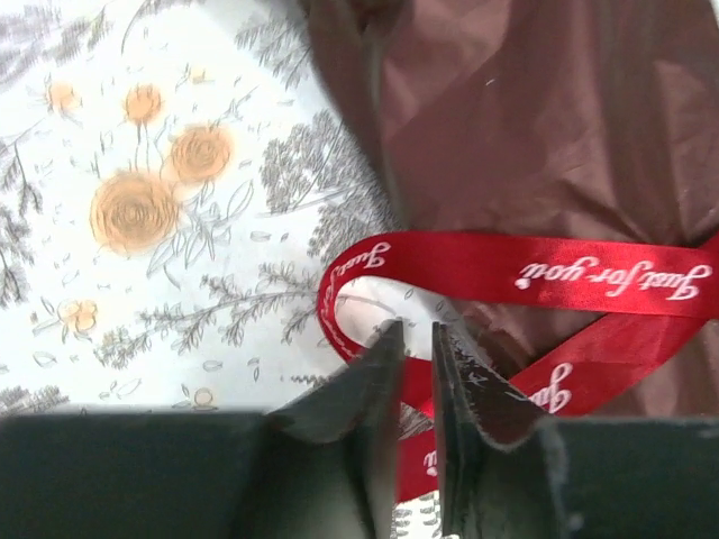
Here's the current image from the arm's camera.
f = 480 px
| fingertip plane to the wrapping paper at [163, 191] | 9 centimetres |
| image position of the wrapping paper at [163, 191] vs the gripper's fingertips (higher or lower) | higher |
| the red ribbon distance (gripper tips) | 9 centimetres |
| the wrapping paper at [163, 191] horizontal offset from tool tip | 12 centimetres to the left |
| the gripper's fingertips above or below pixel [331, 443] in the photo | above |
